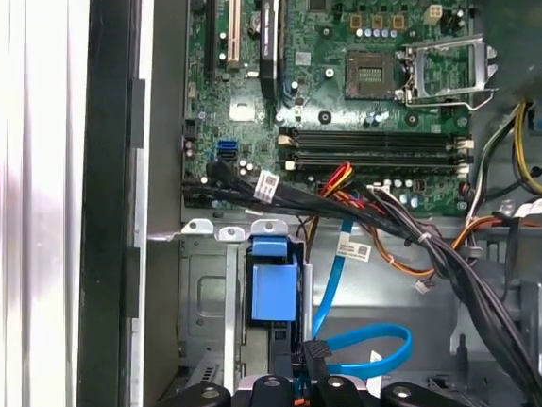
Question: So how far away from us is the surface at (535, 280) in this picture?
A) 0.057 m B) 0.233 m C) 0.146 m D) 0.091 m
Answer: B)

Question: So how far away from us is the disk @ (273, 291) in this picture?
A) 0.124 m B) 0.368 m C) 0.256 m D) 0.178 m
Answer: D)

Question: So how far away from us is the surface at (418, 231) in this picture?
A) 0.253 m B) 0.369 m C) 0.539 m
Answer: A)

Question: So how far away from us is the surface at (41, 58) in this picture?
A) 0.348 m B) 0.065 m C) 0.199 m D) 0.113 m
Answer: A)

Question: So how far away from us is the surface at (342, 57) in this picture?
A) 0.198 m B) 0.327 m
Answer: B)

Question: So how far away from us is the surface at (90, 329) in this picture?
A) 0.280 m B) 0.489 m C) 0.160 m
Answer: C)

